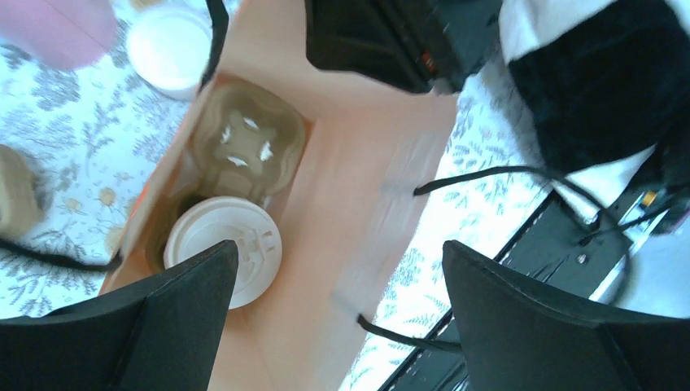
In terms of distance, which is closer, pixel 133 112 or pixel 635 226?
pixel 133 112

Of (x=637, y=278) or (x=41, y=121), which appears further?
(x=637, y=278)

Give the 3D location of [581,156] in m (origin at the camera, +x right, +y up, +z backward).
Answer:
(0.259, 0.047, -0.383)

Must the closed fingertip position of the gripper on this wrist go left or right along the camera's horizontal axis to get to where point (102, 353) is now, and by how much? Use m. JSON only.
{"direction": "left", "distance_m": 0.044}

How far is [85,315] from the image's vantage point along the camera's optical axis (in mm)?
67

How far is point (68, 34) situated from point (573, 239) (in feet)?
2.038

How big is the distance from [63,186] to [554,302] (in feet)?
1.596

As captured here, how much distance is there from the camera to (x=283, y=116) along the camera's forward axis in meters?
0.361

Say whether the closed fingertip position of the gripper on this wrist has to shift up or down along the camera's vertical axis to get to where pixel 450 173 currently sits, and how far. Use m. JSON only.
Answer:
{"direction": "up", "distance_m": 0.051}

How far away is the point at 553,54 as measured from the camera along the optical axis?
357 mm

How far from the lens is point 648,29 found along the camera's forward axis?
306 mm

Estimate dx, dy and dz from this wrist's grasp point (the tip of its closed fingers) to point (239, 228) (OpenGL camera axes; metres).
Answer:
(-0.086, -0.005, -0.137)

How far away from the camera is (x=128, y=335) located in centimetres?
7.4

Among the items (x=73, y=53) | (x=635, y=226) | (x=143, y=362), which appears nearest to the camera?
(x=143, y=362)

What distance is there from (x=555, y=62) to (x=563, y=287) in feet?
0.895

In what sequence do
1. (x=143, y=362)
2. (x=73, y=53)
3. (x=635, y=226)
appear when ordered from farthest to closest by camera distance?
(x=635, y=226)
(x=73, y=53)
(x=143, y=362)

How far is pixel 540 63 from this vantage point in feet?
1.215

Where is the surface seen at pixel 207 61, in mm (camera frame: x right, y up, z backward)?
(-153, 151, -381)

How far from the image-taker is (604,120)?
35.6 centimetres

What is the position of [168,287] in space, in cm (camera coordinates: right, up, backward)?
(-4.7, -2.3, -9.1)

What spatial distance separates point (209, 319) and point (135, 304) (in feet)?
0.139

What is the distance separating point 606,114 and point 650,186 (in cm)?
12.6

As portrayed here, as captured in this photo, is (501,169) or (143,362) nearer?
(143,362)

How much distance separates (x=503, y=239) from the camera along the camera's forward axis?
439 mm

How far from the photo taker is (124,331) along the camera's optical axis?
2.85 inches

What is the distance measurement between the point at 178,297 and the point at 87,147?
0.402 metres

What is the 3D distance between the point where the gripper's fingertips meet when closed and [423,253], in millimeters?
299
